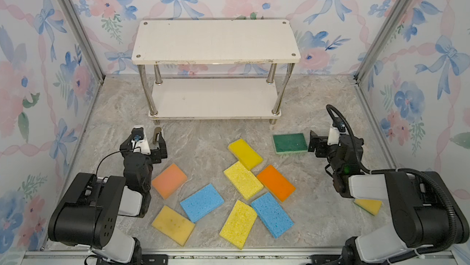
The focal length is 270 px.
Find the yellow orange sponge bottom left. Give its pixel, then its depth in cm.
(177, 227), 81.3 cm
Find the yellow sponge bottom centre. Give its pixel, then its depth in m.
(239, 224), 0.822 m
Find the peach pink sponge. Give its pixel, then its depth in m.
(167, 183), 0.903 m
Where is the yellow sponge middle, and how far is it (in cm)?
(246, 181), 90.7 cm
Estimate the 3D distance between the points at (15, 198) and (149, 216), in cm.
36.8
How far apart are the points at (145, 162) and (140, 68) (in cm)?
29.1
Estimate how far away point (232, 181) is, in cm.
91.2
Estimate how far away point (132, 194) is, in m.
0.667
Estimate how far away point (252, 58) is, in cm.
79.7
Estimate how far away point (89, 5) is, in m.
0.996
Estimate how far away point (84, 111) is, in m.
1.161
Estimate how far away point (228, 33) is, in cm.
88.6
